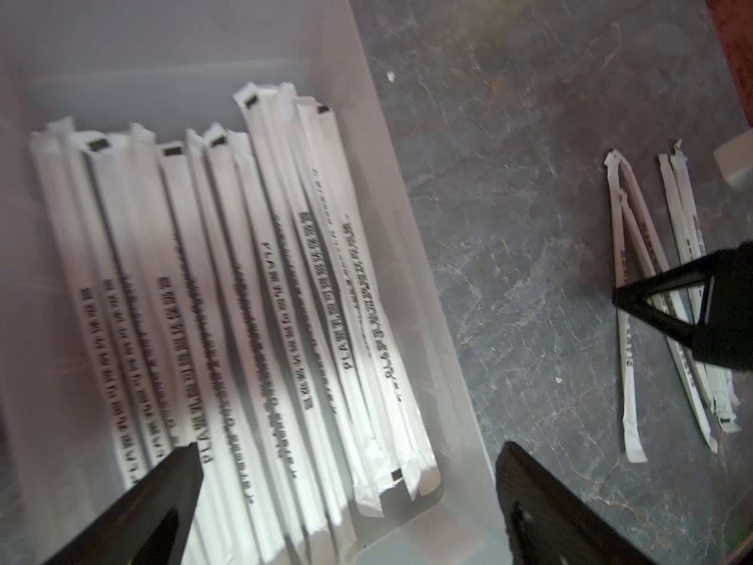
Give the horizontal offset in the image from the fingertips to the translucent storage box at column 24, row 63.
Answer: 16.2 cm left
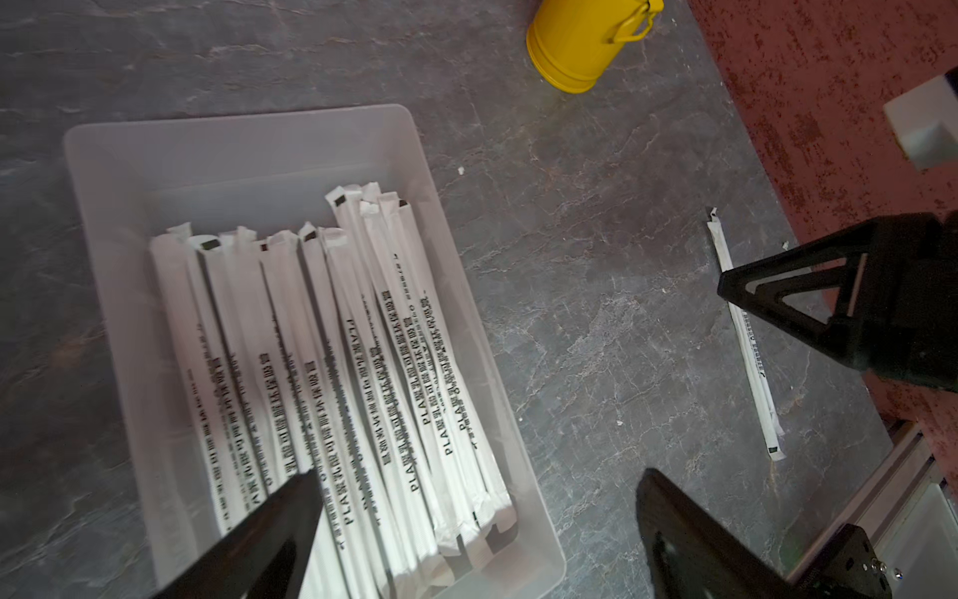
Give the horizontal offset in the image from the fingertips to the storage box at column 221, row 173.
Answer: 16.7 cm left
